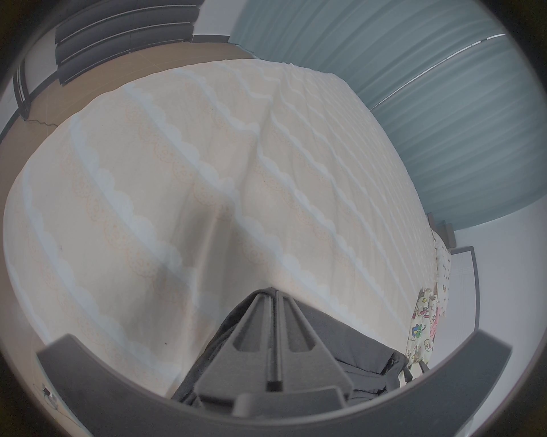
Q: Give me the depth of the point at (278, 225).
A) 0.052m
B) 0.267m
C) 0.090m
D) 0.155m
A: D) 0.155m
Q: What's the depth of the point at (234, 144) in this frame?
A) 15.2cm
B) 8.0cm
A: A) 15.2cm
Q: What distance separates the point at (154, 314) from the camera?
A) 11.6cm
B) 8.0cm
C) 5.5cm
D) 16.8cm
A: B) 8.0cm
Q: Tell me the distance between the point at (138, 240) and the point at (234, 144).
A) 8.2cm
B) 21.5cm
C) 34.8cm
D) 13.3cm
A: D) 13.3cm
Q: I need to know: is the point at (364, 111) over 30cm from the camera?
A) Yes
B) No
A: A) Yes
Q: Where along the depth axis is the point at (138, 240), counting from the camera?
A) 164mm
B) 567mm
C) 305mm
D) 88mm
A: D) 88mm
